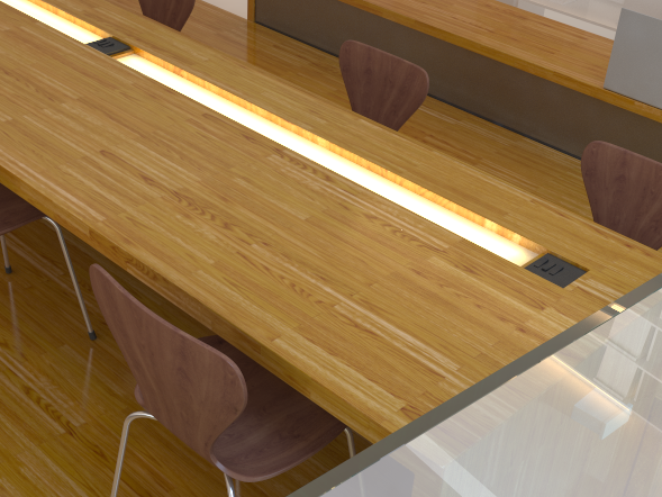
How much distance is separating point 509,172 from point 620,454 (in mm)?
2489

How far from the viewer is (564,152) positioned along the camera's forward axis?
14.3ft

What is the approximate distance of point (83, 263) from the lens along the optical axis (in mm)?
2871

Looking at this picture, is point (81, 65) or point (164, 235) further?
point (81, 65)

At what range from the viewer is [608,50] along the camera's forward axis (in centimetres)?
447

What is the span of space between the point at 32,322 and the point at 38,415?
37cm

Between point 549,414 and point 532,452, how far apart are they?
0.23 feet

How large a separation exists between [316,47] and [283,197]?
3289 mm

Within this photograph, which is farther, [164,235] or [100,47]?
[100,47]

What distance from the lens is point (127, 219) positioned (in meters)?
1.94

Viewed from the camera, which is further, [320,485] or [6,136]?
[6,136]

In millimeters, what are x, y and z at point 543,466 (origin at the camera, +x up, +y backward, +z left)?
(-342, -1558, -334)

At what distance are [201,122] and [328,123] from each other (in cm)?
30

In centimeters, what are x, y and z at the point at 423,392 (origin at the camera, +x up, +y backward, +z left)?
(-23, -156, -14)

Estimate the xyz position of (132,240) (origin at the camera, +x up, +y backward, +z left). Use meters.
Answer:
(0.02, -1.88, 0.38)

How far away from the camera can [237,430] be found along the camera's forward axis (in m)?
1.80

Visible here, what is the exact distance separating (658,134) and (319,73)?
5.50 ft

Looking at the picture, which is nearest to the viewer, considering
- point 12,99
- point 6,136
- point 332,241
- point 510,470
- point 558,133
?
point 510,470

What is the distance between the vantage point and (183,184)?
207 cm

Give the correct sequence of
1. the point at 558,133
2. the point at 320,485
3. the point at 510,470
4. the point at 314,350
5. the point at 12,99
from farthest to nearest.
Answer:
1. the point at 558,133
2. the point at 12,99
3. the point at 314,350
4. the point at 510,470
5. the point at 320,485

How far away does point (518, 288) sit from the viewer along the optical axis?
71.7 inches

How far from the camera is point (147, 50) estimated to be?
266 cm

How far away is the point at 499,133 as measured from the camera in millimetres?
4471
